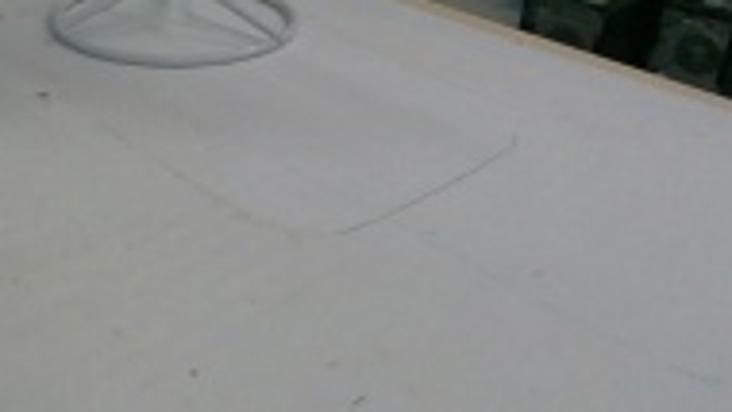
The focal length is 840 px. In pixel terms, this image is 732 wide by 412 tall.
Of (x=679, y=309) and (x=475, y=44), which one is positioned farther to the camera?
(x=475, y=44)

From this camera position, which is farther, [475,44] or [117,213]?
[475,44]

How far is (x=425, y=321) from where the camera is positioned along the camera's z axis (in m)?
0.256

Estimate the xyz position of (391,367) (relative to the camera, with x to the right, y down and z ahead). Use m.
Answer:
(0.006, 0.045, 0.236)

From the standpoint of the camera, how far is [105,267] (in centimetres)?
26.0

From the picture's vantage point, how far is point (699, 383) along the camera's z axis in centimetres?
24.6

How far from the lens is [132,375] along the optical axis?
0.724 ft

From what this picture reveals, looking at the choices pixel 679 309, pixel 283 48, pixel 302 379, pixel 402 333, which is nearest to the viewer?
pixel 302 379

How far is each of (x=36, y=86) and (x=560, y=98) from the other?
0.248 metres

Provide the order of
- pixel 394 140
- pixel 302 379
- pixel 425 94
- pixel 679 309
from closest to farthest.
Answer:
1. pixel 302 379
2. pixel 679 309
3. pixel 394 140
4. pixel 425 94

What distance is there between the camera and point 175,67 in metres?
0.405

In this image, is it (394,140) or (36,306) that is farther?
(394,140)

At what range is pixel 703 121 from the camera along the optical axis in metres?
0.405

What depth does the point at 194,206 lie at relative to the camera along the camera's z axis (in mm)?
297

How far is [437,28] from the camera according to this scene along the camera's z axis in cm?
49.2

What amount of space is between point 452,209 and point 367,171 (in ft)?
0.128

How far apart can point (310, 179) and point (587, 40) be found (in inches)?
54.44

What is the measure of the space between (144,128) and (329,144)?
0.078 m

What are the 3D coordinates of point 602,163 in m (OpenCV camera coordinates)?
(0.096, -0.018, 0.359)

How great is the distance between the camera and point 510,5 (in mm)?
2652

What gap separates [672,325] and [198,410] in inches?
5.75

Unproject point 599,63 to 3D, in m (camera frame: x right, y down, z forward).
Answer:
(0.127, -0.079, 0.479)
